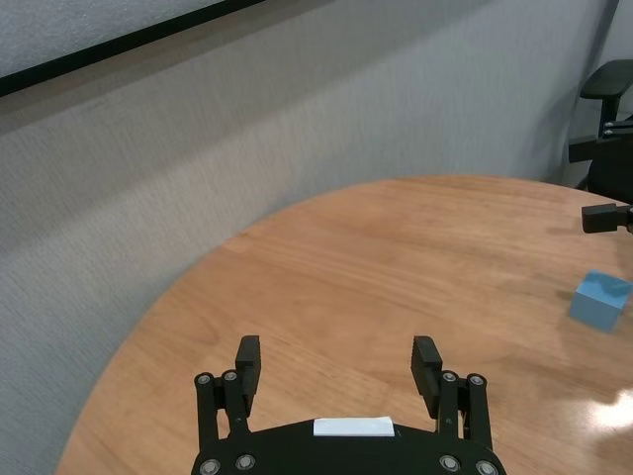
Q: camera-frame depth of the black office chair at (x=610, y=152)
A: It's about 29.3 centimeters away.
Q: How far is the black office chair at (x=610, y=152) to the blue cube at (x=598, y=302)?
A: Straight line: 11.4 centimeters.
